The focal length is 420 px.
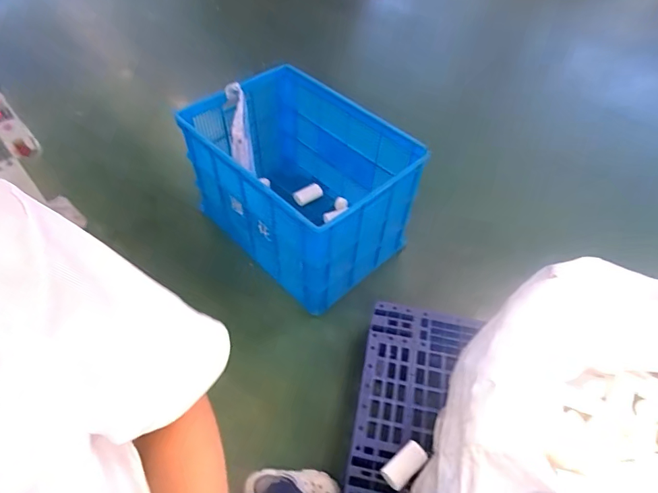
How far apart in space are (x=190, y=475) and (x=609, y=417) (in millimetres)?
1159

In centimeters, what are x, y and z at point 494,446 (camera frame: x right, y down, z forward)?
(31.7, 38.3, 80.8)

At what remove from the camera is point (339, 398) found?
134.2 cm

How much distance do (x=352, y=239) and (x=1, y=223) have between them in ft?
3.897

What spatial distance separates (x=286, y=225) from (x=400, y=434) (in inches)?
27.32

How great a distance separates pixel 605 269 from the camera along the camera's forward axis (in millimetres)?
1168

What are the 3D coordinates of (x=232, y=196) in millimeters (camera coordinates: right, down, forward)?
(-352, -182, 1544)

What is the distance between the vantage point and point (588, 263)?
1168 mm

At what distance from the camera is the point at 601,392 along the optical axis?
1107mm

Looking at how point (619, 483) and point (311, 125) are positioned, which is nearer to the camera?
point (619, 483)

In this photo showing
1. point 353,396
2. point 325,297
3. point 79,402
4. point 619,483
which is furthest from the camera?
point 325,297

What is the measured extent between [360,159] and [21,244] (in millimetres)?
1556

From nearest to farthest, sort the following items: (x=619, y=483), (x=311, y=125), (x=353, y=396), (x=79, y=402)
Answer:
(x=79, y=402) → (x=619, y=483) → (x=353, y=396) → (x=311, y=125)

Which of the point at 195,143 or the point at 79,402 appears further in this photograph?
the point at 195,143

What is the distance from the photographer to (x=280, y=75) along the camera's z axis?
5.529 ft

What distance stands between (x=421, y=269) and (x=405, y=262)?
71mm

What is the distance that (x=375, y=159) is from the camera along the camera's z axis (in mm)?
1611

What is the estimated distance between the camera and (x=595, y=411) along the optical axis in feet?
3.588

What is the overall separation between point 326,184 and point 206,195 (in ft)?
1.703

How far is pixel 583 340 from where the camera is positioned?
1138mm

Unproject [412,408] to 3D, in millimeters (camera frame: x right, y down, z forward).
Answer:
(247, 477, 1239)

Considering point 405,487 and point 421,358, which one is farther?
point 421,358

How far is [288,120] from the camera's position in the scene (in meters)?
1.806
